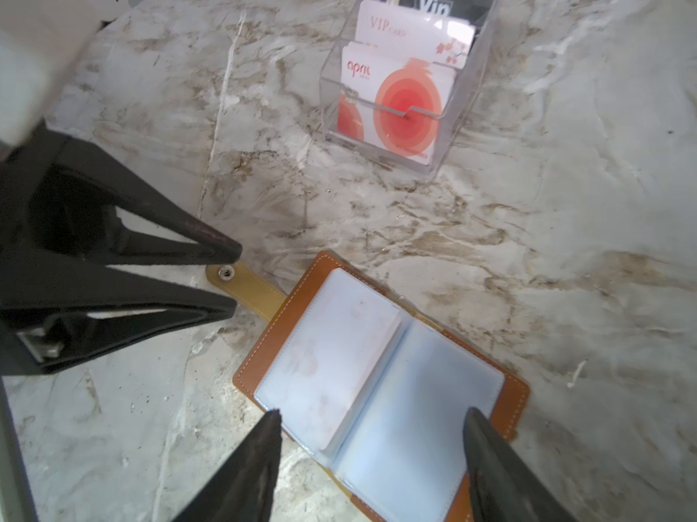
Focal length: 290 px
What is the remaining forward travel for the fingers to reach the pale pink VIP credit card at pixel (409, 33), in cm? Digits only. 19.3
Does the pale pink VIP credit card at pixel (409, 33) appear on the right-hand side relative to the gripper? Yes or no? Yes
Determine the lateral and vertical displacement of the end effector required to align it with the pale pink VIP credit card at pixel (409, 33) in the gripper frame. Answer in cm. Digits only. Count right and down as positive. [3.0, -12.8]
